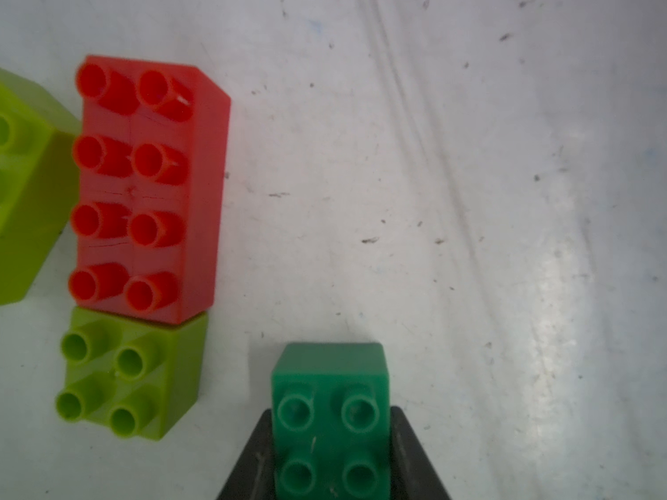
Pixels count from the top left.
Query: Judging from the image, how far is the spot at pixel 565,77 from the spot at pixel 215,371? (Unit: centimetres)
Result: 12.8 cm
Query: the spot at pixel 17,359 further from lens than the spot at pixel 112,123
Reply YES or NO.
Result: YES
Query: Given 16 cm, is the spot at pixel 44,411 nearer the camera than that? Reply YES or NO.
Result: YES
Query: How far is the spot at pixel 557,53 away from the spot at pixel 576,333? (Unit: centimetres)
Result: 7.3 cm
